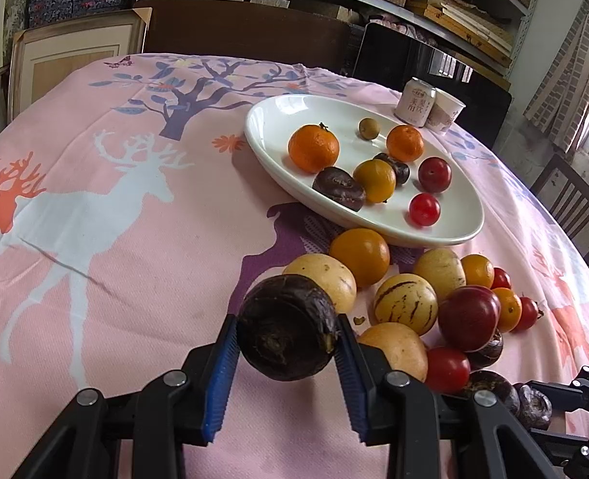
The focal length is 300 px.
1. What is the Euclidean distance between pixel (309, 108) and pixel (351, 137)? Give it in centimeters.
approx. 6.3 cm
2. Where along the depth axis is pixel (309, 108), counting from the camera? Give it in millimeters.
approx. 341 mm
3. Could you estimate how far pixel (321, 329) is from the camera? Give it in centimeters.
approx. 9.8 cm
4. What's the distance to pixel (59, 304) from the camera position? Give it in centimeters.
approx. 12.0 cm
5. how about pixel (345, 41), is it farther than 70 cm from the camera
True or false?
true
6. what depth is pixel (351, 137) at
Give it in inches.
approx. 13.9 in
